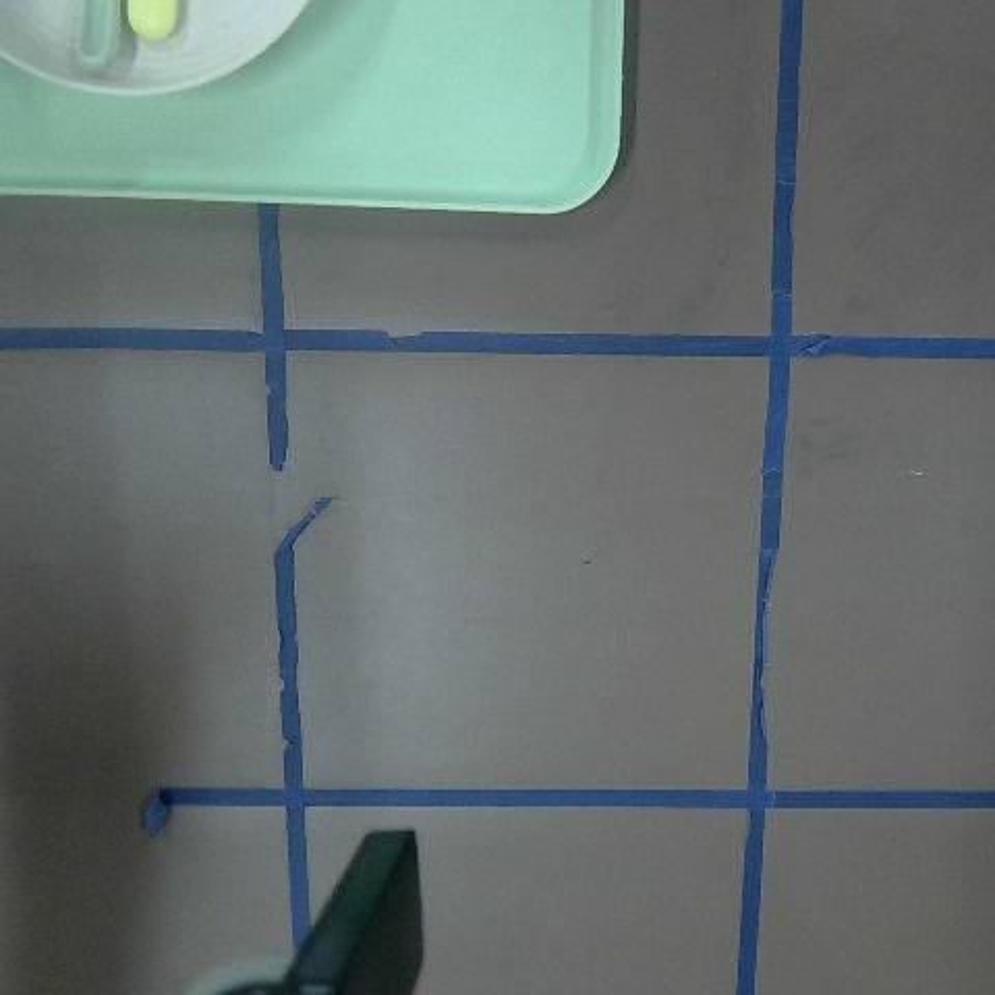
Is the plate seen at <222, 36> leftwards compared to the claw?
yes
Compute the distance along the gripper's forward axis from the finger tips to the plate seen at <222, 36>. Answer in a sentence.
Ignoring sideways offset, the plate seen at <222, 36> is ahead of the fingertips along the approach axis by 295 mm.
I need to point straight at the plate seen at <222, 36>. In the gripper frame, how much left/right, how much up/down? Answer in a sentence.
To line the gripper up with the plate seen at <222, 36> in its own frame, it should move 200 mm left and 237 mm up.
